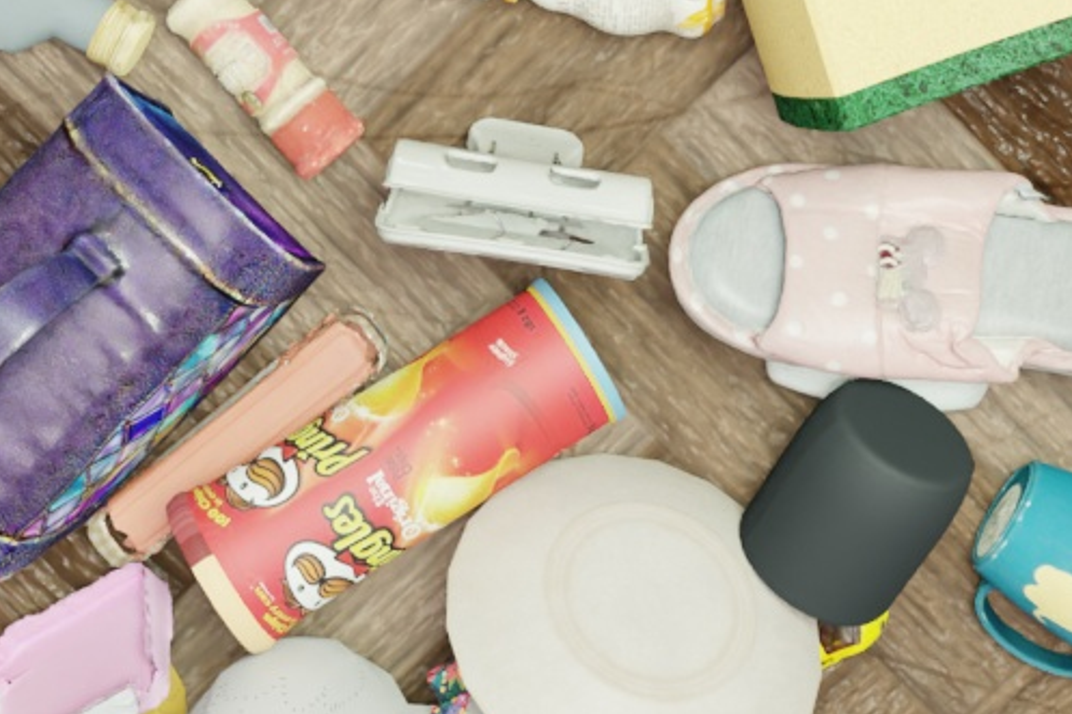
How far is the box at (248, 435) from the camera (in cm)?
100.7
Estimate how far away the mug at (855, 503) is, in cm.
97.6
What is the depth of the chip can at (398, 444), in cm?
96.6
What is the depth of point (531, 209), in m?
0.896
